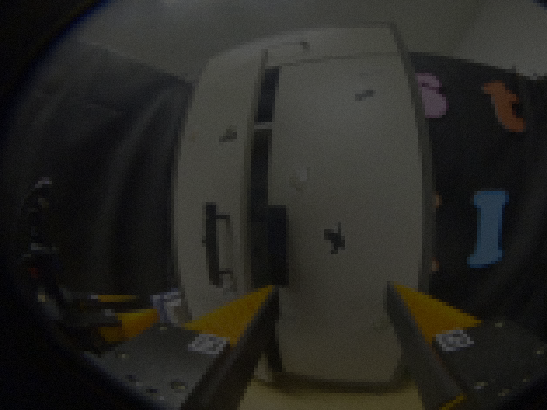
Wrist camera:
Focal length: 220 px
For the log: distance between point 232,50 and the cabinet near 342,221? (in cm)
The estimated distance from the cabinet near 342,221 to point 232,50 is 59.0 cm.
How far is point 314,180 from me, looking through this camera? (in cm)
The depth of point 314,180 is 33.5 cm.
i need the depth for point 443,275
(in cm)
Point 443,275 has a depth from the camera of 52.0 cm.
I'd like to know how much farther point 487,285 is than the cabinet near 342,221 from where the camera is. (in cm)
Measured from the camera, point 487,285 sits behind the cabinet near 342,221 by 11.9 cm.
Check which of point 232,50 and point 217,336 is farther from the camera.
Between point 217,336 and point 232,50, the one that lies farther from the camera is point 232,50.
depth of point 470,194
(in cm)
Seen from the camera, point 470,194 lies at a depth of 46.5 cm.
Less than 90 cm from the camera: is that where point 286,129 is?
Yep.
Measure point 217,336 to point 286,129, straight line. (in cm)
The direct distance between point 217,336 and point 286,129 works out to 36.0 cm.
